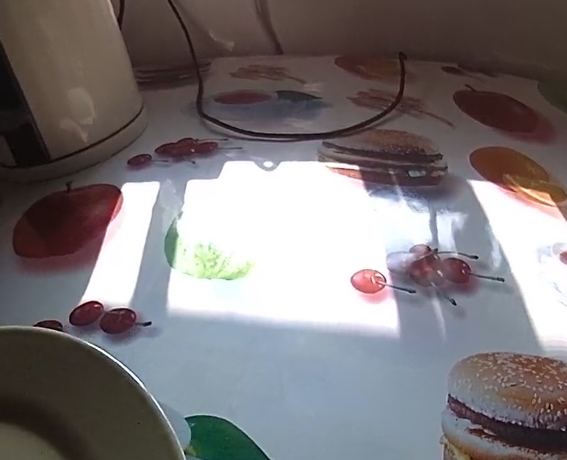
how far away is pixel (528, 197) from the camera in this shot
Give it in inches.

Approximately 12.2 inches.

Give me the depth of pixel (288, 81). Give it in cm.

Its depth is about 46.6 centimetres.

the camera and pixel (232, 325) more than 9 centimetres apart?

yes

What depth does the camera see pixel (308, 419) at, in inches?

Around 7.6 inches.

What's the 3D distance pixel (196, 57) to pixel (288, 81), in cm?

About 13.8 centimetres, straight-line.

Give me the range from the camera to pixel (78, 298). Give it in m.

Depth: 0.252 metres.

